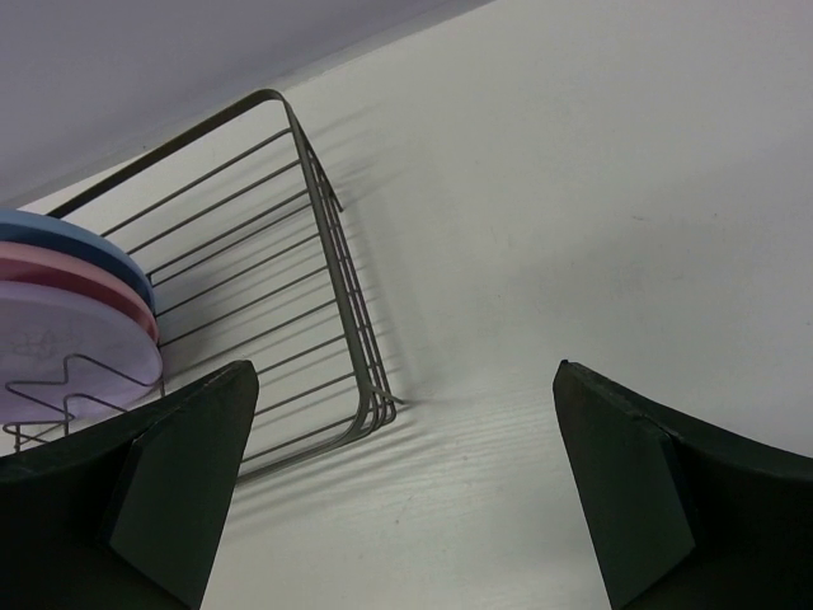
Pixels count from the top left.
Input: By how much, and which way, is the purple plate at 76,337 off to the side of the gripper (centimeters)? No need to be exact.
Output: 23 cm left
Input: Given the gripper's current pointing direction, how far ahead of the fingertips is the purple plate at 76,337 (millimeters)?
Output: approximately 128 mm
